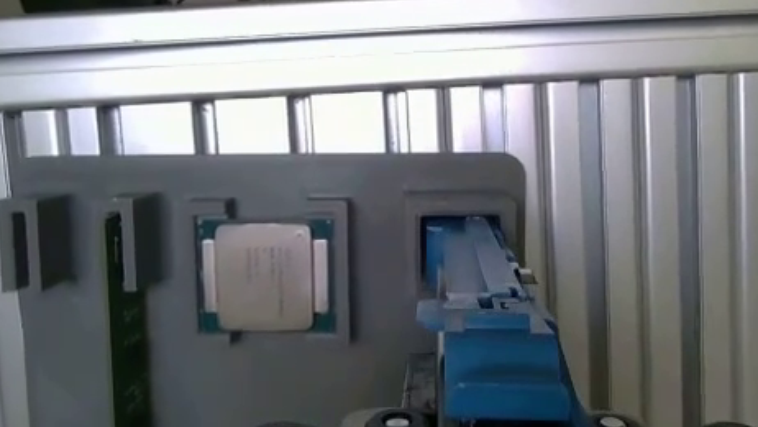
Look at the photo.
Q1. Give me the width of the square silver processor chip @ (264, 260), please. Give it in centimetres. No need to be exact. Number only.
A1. 4

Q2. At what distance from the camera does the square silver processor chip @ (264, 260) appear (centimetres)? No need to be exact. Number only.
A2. 25

